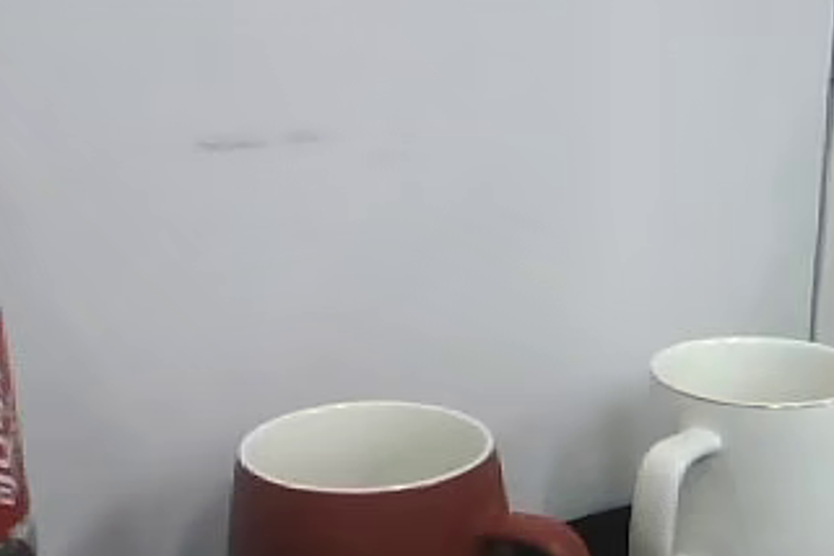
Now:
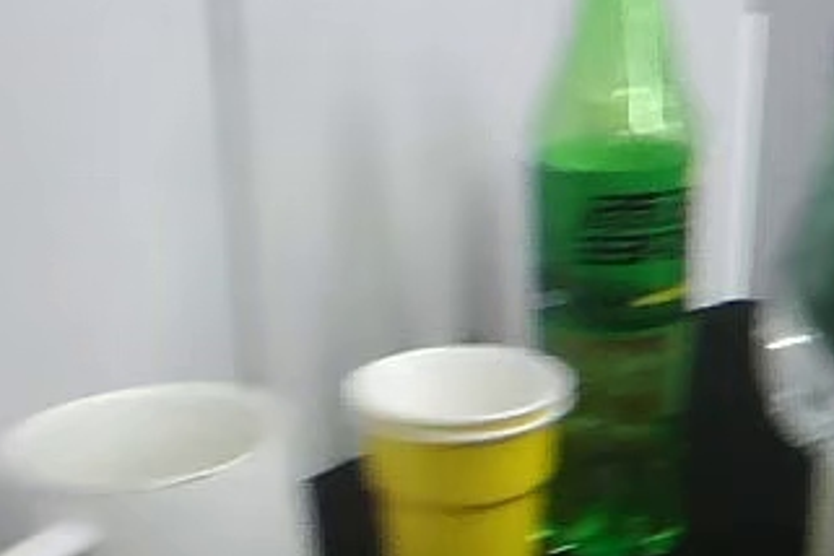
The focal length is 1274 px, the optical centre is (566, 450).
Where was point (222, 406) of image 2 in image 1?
[815, 360]
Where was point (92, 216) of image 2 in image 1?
[717, 198]
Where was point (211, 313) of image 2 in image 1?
[790, 291]
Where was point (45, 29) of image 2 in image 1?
[711, 42]
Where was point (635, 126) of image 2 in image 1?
out of view
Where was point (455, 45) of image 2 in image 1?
out of view
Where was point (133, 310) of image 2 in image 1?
[733, 280]
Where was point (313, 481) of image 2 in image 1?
out of view
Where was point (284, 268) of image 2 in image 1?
out of view
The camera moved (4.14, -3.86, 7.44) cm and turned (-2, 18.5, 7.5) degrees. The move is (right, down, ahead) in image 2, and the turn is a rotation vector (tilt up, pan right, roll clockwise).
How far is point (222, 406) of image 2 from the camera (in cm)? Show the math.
In image 1: (815, 360)
Lens distortion: small
With the camera's turn undone = (815, 360) rotated by (2, -18.5, -7.5) degrees = (384, 311)
Shift in x = 384 - 222 = 162 px
Pixels from centre = 384 - 566 = -182 px
Depth = (focal length * move right - pixels from centre * move ahead) / shift = (1274 * 4.14 - (-182) * 7.44) / 162 = (5274.36 - (-1354.08)) / 162 = 6628.44 / 162 = 40.9 cm
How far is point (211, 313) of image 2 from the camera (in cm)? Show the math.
In image 1: (790, 291)
Lens distortion: small
With the camera's turn undone = (790, 291) rotated by (2, -18.5, -7.5) degrees = (350, 245)
Shift in x = 350 - 211 = 139 px
Pixels from centre = 350 - 566 = -216 px
Depth = (focal length * move right - pixels from centre * move ahead) / shift = (1274 * 4.14 - (-216) * 7.44) / 139 = (5274.36 - (-1607.04)) / 139 = 6881.4 / 139 = 49.5 cm
